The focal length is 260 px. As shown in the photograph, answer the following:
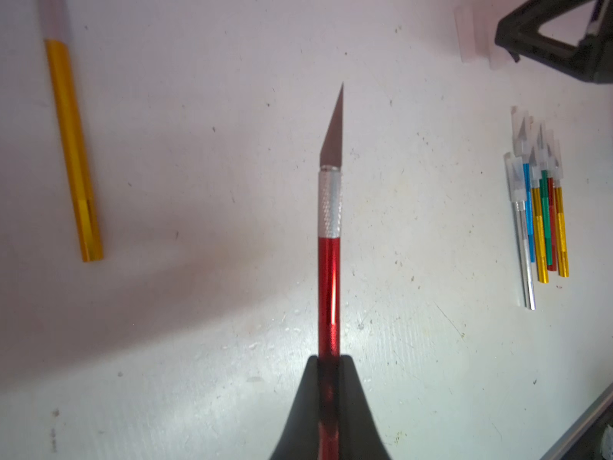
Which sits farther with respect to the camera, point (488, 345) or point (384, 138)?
point (488, 345)

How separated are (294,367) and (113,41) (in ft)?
0.622

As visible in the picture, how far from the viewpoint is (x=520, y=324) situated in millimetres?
240

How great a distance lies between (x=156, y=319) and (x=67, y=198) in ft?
0.217

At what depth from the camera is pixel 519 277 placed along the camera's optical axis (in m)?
0.241

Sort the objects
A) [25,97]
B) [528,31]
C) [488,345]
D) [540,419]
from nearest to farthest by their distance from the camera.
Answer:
1. [25,97]
2. [528,31]
3. [488,345]
4. [540,419]

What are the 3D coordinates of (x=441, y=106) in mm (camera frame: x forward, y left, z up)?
(207, -114, 97)

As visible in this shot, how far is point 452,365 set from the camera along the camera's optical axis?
20.8cm

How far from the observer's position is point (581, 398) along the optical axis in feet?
0.909

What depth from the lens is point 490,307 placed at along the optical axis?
0.740 ft

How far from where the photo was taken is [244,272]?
0.152 m

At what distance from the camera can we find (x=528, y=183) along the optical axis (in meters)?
0.235

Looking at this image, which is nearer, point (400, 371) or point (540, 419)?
point (400, 371)

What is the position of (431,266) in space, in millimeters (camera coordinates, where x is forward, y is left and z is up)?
(201, -102, -27)

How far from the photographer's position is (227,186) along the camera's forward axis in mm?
149

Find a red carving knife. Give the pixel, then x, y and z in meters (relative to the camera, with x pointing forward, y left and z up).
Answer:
[329, 258], at (0.084, -0.008, -0.009)

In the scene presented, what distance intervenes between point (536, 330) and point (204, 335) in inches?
12.37

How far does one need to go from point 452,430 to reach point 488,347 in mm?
74
